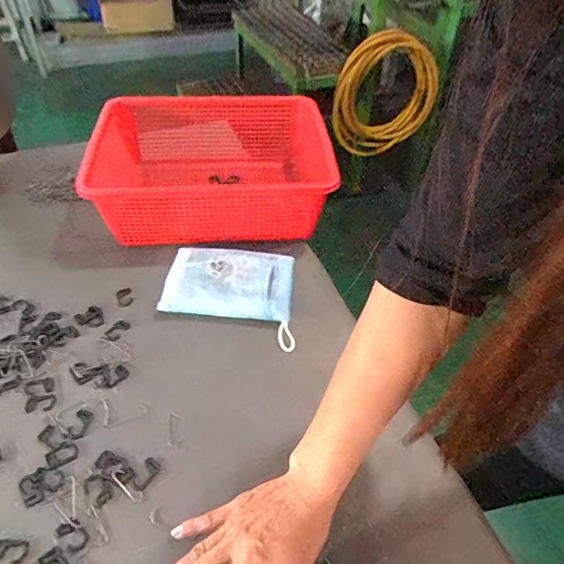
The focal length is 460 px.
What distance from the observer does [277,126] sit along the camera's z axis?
0.834m

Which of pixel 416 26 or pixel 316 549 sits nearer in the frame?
pixel 316 549

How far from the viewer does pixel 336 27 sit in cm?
255.8

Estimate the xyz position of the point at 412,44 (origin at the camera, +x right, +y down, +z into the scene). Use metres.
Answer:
(0.428, -0.776, 1.520)

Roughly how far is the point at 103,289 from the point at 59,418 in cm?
18.8

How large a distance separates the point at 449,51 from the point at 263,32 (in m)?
1.111

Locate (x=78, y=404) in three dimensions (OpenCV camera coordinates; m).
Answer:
(-0.219, 0.132, 0.501)

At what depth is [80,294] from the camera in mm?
612

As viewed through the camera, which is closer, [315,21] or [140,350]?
[140,350]

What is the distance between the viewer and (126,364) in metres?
0.542

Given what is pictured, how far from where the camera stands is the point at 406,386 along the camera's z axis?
0.358 metres

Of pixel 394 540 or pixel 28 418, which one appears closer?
pixel 394 540

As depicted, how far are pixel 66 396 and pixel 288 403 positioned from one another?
243mm

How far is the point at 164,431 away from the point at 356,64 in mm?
1429

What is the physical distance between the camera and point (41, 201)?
2.458 ft

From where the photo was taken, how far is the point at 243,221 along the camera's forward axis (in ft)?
2.150

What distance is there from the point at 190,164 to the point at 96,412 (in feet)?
1.587

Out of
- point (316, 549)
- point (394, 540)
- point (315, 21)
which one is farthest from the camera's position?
point (315, 21)

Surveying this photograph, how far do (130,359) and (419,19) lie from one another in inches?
62.88

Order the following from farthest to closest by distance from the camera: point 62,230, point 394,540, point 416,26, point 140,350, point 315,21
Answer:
point 315,21, point 416,26, point 62,230, point 140,350, point 394,540

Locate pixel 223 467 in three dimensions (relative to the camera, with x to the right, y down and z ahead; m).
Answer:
(-0.058, 0.184, 0.463)

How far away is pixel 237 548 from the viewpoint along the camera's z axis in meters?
0.359

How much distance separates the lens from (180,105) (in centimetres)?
78.0
